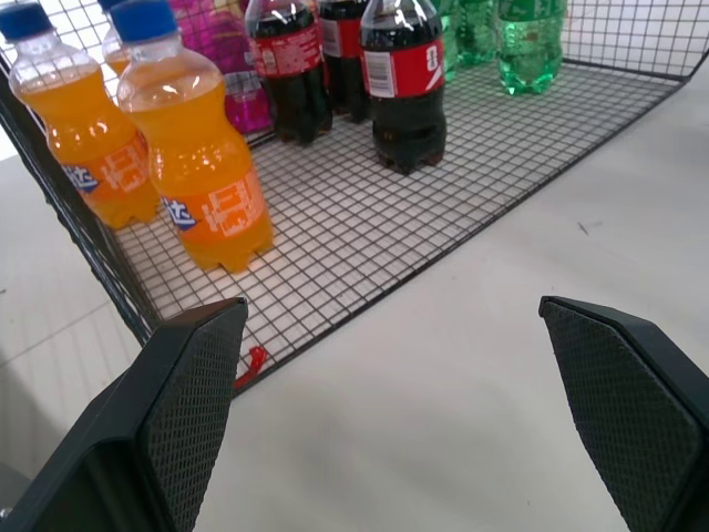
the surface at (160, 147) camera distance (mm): 242
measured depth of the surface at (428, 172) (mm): 354
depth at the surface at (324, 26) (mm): 374
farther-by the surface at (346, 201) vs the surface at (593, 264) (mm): 97
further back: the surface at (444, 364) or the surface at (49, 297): surface at (49, 297)
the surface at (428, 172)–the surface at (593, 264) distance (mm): 153
